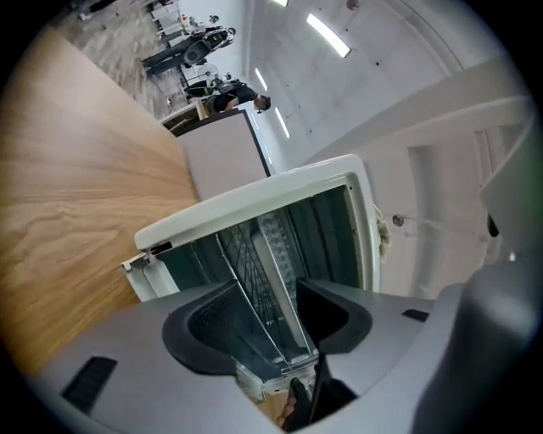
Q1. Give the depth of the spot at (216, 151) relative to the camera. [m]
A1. 0.369 m.

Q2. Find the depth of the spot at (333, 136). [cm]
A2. 276.3 cm.

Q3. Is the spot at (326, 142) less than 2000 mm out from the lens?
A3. No.

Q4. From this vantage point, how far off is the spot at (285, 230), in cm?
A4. 35.5 cm.

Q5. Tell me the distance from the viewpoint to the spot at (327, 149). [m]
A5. 3.181 m.

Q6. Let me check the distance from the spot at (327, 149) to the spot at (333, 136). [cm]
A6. 45.9 cm.

